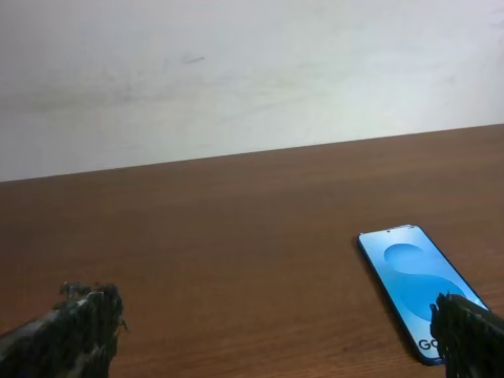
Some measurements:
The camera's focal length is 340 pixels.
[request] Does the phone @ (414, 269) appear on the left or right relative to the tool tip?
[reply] right
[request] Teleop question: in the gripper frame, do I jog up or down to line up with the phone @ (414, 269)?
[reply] down
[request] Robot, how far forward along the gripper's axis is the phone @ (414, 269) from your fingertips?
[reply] approximately 7.7in
